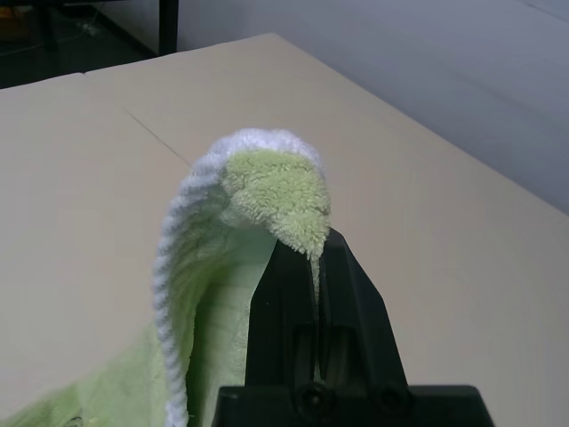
Operator: What distance is the spot at pixel [116, 338] from the camera at?
Robot: Maybe 13.8in.
Operator: What distance is the spot at pixel [96, 350] from the camera at?
Robot: Maybe 13.4in.
Operator: What distance is the spot at pixel [49, 356] from the camera at?
Robot: Maybe 12.9in.
Operator: What distance is the spot at pixel [23, 387] from the camera at?
Robot: Maybe 12.1in.
Operator: What distance is the spot at pixel [72, 308] from the camera at?
Robot: Maybe 14.1in.
Operator: What distance is the spot at pixel [16, 399] from the camera at?
Robot: Maybe 11.8in.
Operator: depth from camera for the spot at pixel [35, 385]
Robot: It's about 12.2in away.
Operator: dist the spot at pixel [116, 338] to the spot at pixel [49, 356]?
Robot: Around 2.3in, point to point.
